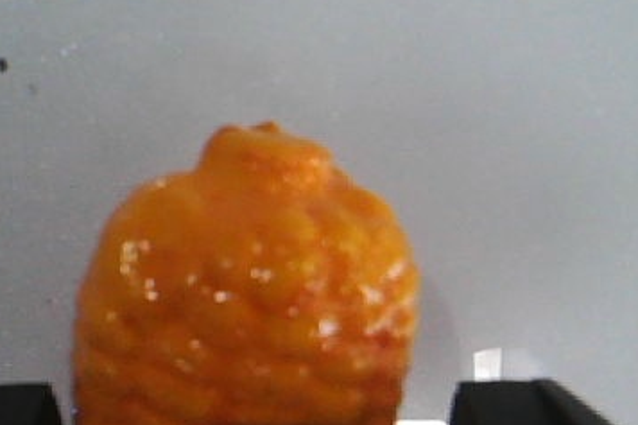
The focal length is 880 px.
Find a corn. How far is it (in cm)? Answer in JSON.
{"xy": [248, 321], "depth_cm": 9.9}
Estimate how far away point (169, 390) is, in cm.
10.0
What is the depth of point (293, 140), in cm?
10.7
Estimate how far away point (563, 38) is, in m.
0.14
